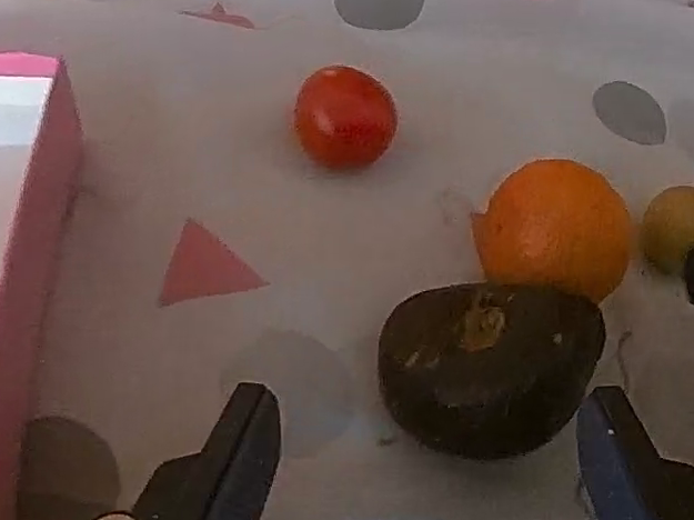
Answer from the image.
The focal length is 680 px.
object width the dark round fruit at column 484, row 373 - 1.8 inches
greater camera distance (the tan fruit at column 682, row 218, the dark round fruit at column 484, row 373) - the tan fruit
